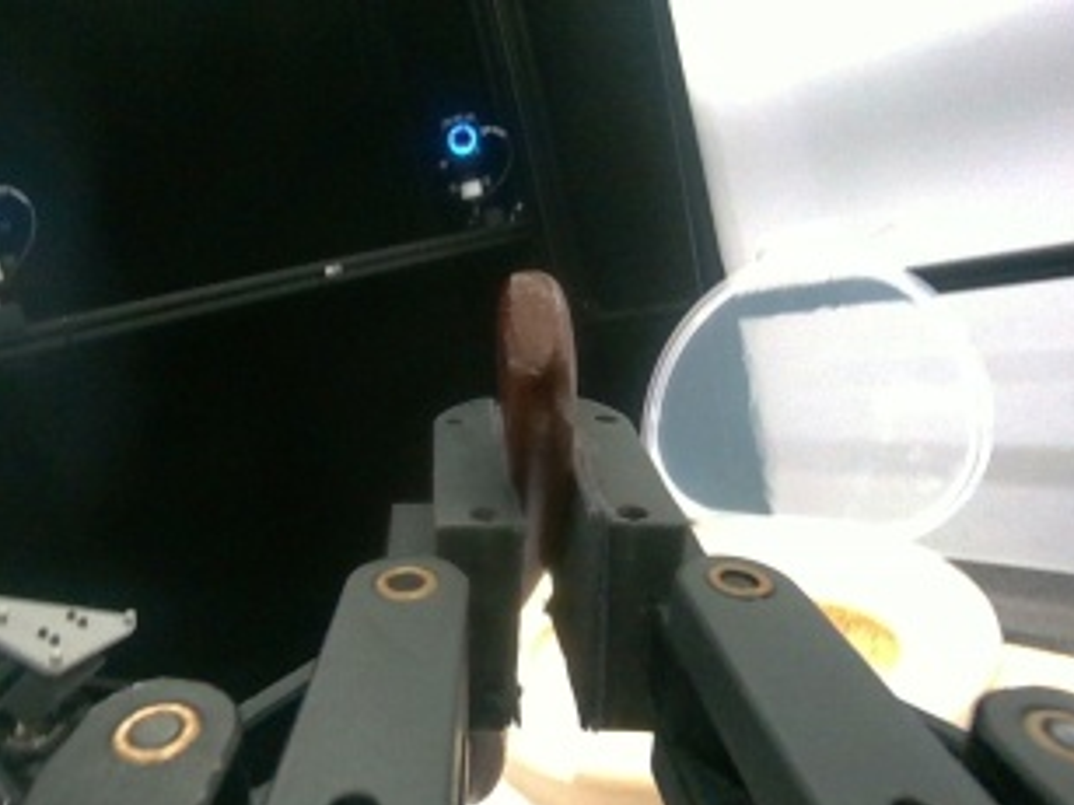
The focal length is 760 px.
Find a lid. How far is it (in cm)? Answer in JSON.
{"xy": [820, 404], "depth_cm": 34.0}
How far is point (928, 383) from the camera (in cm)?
29.8
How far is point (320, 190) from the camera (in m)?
1.364
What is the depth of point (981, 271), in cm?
105.4
